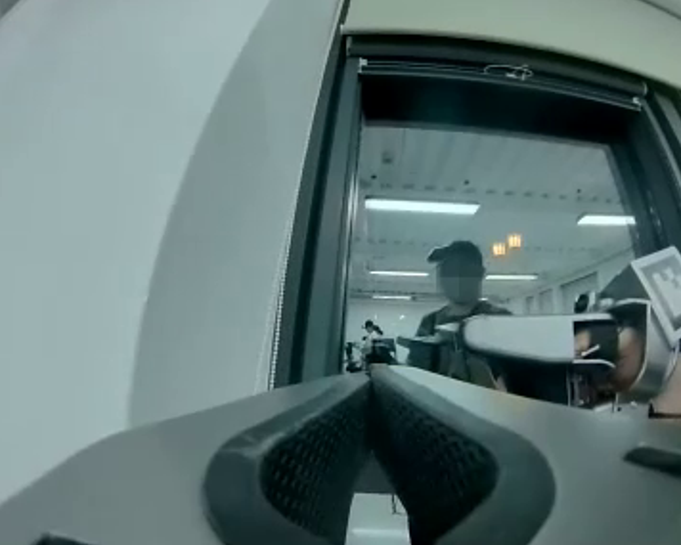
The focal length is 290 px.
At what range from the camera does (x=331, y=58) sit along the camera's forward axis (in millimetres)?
494

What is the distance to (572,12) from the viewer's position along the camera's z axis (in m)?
0.451

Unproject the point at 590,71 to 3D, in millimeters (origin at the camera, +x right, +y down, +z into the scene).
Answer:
(613, -479, 452)

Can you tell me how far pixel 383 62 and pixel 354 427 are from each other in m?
0.671

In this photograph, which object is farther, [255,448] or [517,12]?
[517,12]

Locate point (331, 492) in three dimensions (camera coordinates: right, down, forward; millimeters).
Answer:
(-4, 73, 85)

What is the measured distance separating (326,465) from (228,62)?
29.0cm

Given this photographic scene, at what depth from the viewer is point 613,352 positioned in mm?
147

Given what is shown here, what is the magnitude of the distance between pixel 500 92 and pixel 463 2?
0.257 m

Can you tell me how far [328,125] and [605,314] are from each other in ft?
1.613

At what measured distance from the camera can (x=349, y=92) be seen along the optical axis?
0.505m

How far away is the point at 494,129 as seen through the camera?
24.36 inches

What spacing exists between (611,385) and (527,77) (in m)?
0.662

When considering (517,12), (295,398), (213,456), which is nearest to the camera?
(213,456)

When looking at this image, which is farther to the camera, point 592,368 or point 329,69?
point 329,69

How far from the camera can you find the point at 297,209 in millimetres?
423

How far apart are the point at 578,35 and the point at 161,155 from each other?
907 millimetres

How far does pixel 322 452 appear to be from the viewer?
8.1cm

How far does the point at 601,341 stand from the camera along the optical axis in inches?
5.99

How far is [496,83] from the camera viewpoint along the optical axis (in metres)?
0.495

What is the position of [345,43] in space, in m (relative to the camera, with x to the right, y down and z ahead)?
(0.003, -0.507, 0.519)

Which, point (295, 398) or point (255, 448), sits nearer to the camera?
point (255, 448)

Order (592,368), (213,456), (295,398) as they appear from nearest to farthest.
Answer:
(213,456), (295,398), (592,368)
